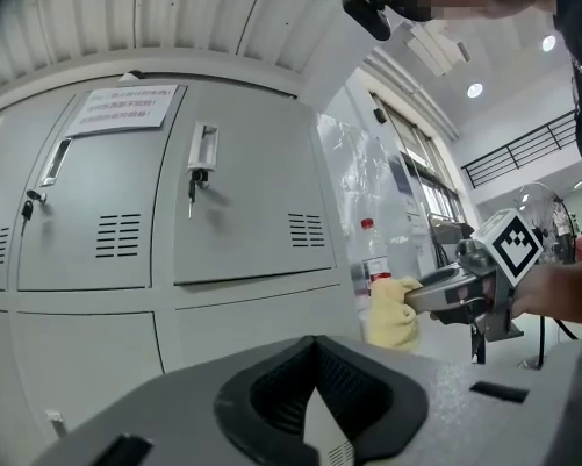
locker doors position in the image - (225, 213)
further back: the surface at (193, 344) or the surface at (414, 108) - The surface at (414, 108)
